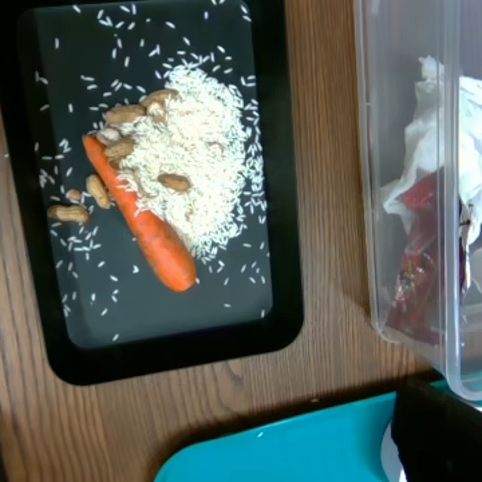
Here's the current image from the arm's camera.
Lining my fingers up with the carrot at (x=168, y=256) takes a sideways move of 15 millimeters left.
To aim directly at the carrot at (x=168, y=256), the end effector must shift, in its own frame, down.
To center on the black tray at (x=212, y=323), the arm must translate right.
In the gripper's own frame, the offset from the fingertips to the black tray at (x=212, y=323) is 18 millimeters right, 141 millimeters down and 216 millimeters forward.
